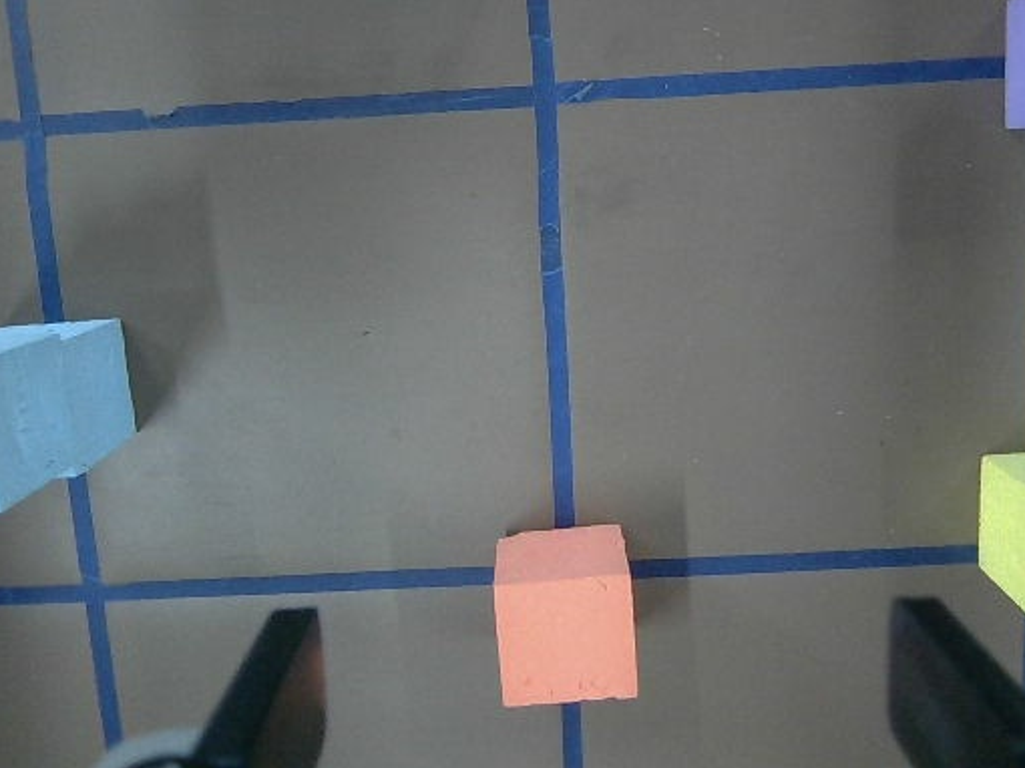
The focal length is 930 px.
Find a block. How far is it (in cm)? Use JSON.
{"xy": [563, 590], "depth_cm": 40.8}
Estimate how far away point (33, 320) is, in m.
0.46
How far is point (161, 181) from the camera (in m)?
0.44
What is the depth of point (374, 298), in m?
0.45
